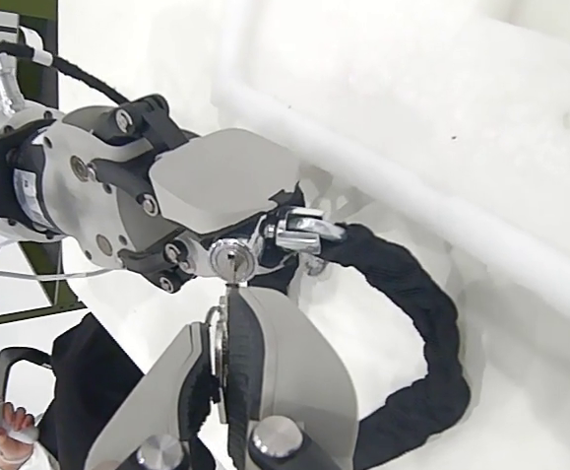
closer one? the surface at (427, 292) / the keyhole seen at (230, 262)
the keyhole seen at (230, 262)
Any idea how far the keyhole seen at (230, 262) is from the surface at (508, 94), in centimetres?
12.1 cm
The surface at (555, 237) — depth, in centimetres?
18.0 cm
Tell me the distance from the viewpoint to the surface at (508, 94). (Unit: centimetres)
19.1 cm
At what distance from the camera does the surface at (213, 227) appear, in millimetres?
167 mm
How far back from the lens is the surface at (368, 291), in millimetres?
284 mm
